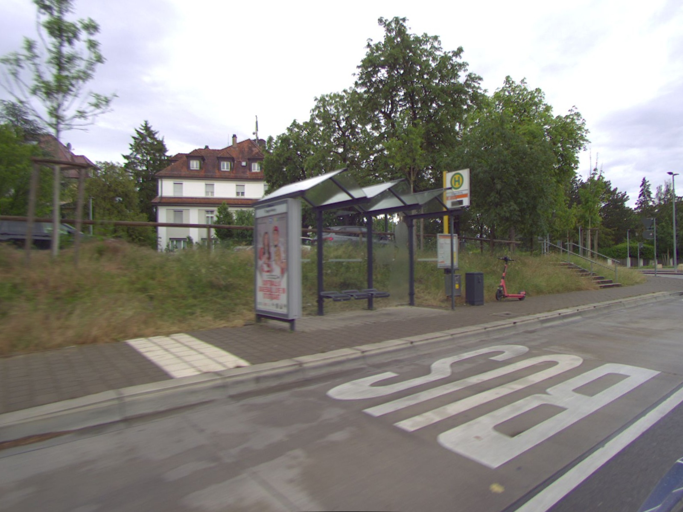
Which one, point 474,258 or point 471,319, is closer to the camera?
point 471,319

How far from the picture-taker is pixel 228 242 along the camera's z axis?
11.1 meters

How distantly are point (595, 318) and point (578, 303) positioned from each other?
53.6 inches

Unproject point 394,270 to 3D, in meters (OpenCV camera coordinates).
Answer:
(1.60, 0.42, 12.73)

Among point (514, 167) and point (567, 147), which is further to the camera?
point (567, 147)

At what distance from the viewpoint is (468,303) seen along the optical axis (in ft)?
36.7

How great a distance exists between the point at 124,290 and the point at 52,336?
6.13 feet

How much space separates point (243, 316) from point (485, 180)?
10.7m

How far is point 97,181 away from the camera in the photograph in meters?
39.2

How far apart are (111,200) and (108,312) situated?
39.5m

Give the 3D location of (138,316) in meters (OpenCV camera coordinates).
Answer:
(-3.46, 1.00, 7.35)

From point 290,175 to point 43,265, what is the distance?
21.9 meters

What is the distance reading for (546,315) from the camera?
9.15m

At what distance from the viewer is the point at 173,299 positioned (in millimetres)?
8566

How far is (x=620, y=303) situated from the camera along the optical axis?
11.7m

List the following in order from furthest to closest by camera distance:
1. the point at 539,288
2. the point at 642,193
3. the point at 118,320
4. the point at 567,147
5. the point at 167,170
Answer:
the point at 642,193 → the point at 167,170 → the point at 567,147 → the point at 539,288 → the point at 118,320

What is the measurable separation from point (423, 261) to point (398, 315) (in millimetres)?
4796

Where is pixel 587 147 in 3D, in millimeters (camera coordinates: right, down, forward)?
(14759, -6252, 25050)

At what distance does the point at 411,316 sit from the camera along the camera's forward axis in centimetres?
887

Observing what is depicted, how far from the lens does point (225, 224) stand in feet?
36.8

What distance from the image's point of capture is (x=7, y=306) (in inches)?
270

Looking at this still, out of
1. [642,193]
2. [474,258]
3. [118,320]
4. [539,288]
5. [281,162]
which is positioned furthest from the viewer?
[642,193]

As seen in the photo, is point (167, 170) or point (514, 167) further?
point (167, 170)
